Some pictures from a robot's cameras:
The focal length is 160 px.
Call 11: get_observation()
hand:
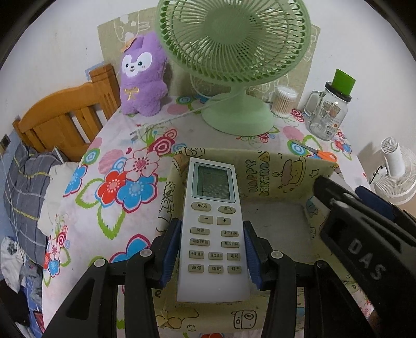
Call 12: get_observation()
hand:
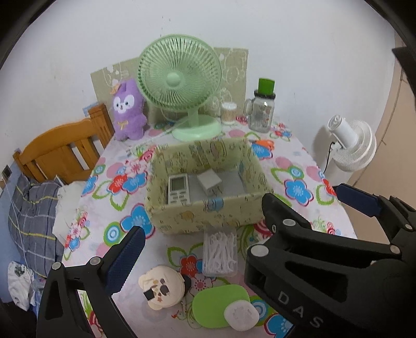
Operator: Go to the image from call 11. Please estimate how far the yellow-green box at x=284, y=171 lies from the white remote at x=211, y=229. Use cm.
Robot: Around 11.3 cm.
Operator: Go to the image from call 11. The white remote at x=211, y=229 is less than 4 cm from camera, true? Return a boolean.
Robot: False
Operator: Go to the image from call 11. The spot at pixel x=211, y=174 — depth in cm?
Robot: About 13.8 cm.
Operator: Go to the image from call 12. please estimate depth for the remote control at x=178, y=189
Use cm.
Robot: 32.6 cm.
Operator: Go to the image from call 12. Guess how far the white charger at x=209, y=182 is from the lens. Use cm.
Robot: Approximately 32.9 cm.
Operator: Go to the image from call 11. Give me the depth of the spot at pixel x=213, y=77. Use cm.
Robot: Maybe 21.3 cm.
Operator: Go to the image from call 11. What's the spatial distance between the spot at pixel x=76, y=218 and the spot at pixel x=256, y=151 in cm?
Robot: Roughly 30.4 cm.
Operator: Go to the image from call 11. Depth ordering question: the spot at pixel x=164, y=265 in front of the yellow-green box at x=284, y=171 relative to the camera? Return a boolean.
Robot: True
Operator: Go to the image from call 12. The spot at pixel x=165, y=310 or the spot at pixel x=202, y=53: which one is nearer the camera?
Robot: The spot at pixel x=165, y=310 is closer to the camera.
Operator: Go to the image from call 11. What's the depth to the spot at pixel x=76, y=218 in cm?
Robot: Close to 20.4 cm.
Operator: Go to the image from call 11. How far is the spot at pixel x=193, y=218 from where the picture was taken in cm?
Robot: Somewhere near 10.5 cm.
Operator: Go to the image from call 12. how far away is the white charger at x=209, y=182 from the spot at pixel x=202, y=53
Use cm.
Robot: roughly 28.9 cm
